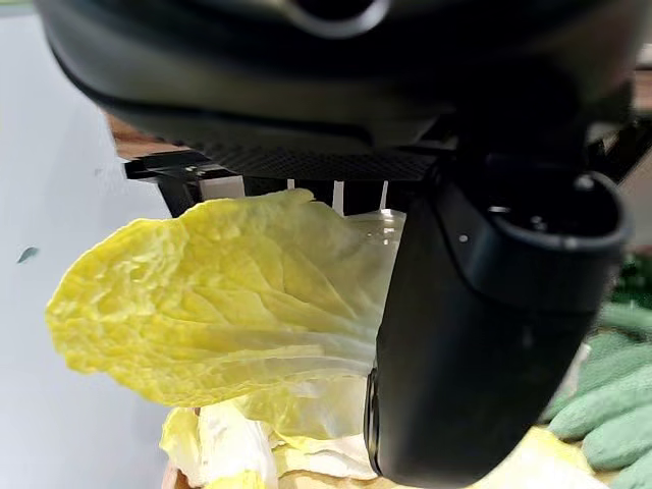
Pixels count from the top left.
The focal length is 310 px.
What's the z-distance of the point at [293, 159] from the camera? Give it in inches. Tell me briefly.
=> The camera is 3.0 inches from the point at [293, 159].
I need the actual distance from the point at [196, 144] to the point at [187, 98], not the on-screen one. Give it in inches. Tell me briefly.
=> Somewhere around 0.7 inches.
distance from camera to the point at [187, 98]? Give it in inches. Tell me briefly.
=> Roughly 1.9 inches.
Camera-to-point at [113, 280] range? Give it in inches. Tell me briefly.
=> I'd say 4.2 inches.
